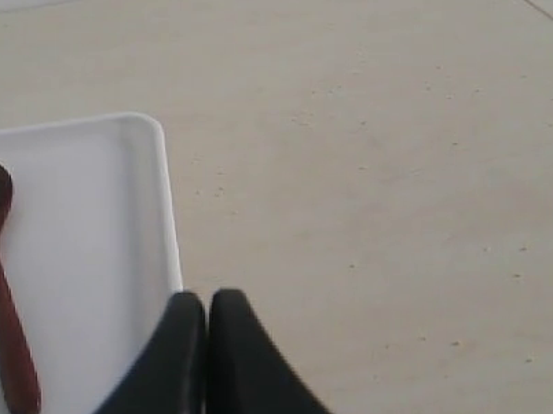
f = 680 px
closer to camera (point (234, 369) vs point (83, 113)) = point (234, 369)
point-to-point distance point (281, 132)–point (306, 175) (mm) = 48
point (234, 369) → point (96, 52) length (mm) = 501
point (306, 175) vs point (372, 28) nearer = point (306, 175)
